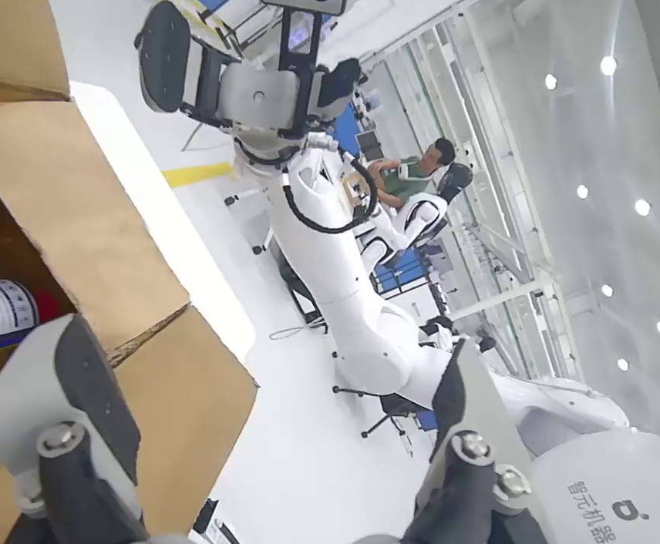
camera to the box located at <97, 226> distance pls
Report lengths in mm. 319
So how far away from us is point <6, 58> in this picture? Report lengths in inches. 10.7
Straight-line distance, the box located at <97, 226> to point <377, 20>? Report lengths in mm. 6642
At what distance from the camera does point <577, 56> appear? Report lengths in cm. 691.1
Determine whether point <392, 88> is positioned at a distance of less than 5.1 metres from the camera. No
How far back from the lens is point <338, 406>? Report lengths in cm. 293.5
